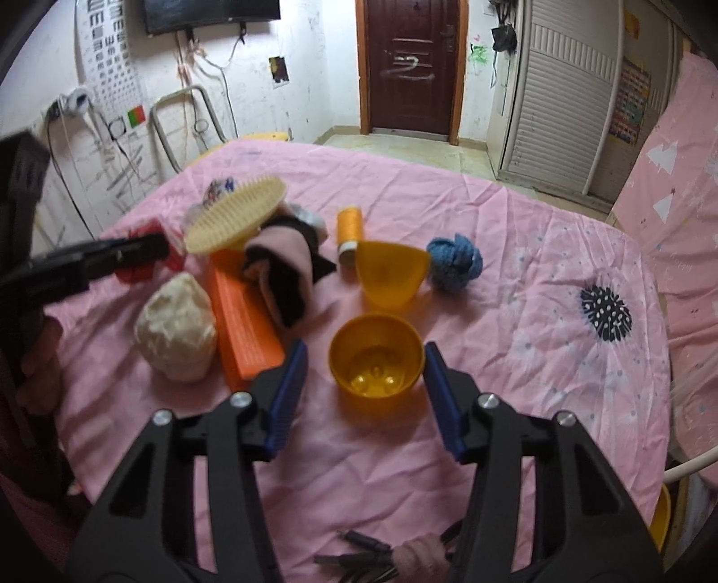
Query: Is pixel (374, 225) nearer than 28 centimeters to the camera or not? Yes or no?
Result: yes
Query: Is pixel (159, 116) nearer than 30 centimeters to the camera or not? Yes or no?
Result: no
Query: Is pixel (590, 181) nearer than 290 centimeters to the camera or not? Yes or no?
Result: yes
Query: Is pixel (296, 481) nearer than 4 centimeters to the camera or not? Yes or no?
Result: no
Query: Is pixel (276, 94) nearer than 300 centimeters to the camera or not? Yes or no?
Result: yes
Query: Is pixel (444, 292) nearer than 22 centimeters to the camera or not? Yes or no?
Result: yes
